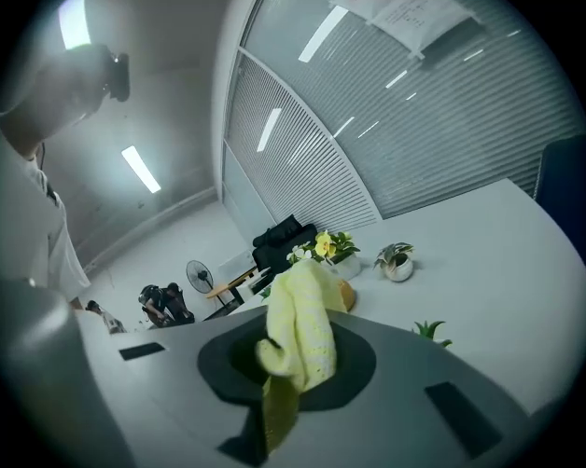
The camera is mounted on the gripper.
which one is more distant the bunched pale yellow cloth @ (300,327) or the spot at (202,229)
spot at (202,229)
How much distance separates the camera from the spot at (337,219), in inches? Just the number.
36.2
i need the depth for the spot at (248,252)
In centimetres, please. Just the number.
183.6
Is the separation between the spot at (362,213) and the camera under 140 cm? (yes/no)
Yes
